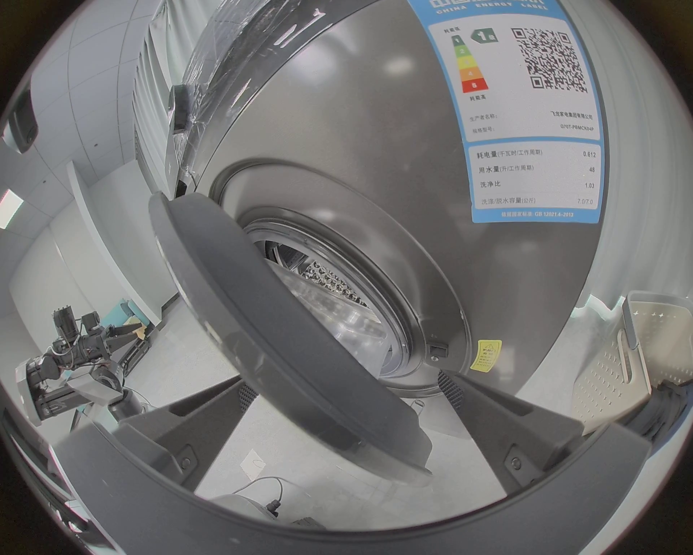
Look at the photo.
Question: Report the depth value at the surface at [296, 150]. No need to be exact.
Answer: ~0.10 metres

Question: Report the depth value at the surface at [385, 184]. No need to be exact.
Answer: ~0.09 metres

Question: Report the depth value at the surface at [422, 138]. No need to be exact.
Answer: ~0.07 metres

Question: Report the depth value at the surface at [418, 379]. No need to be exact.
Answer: ~0.23 metres

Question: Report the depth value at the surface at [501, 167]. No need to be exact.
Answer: ~0.06 metres

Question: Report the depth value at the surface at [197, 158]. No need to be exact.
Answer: ~0.16 metres

